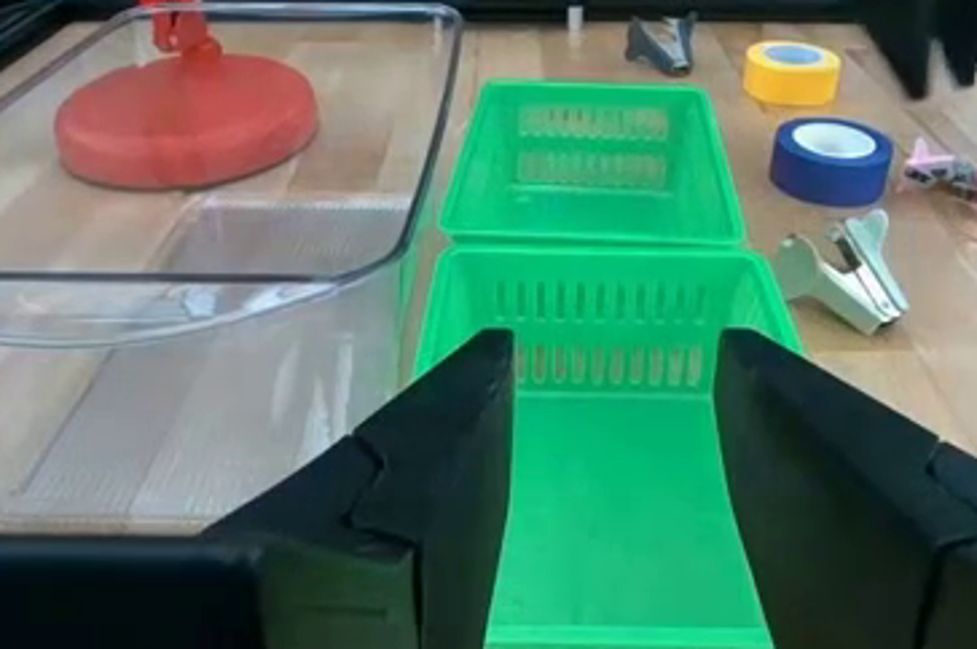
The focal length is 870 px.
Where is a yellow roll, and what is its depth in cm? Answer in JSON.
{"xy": [787, 68], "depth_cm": 58.0}
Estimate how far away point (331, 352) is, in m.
0.235
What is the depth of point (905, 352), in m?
0.360
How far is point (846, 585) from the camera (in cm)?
7.1
